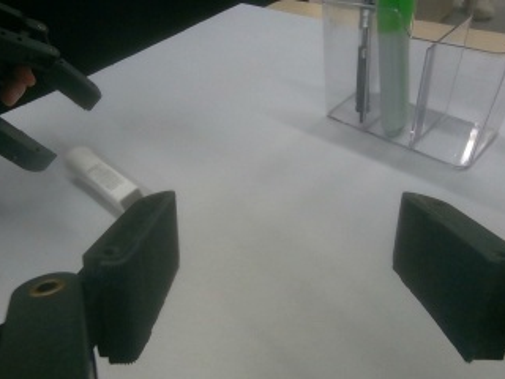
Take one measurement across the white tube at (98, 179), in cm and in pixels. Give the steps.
Physical span ≈ 2.4 cm
Opposite edges: (92, 188), (111, 165)
Span in the image = √((111 − 92)² + (188 − 165)²) = 30 px
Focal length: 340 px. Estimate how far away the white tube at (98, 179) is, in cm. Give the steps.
Depth = focal length × physical span / span in the image = 340 × 2.4 / 30 = 27.2 cm
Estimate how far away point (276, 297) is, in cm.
19.8
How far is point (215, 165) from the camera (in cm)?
29.2
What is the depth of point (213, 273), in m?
0.217
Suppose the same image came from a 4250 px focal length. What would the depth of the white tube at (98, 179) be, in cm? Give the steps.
Depth = focal length × physical span / span in the image = 4250 × 2.4 / 30 = 340.0 cm
